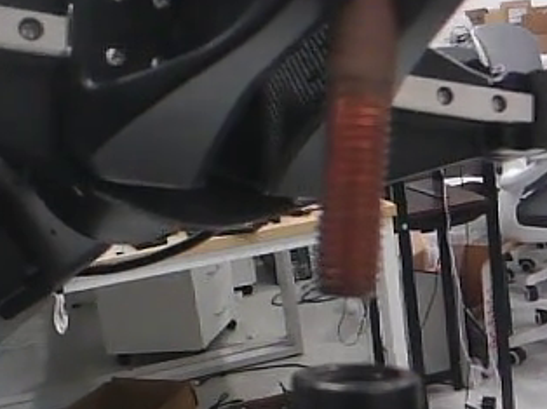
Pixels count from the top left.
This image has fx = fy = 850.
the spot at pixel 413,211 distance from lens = 216 cm
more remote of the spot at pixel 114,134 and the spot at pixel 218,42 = the spot at pixel 114,134
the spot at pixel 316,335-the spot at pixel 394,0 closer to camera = the spot at pixel 394,0
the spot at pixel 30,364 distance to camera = 329 cm
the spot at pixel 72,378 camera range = 310 cm
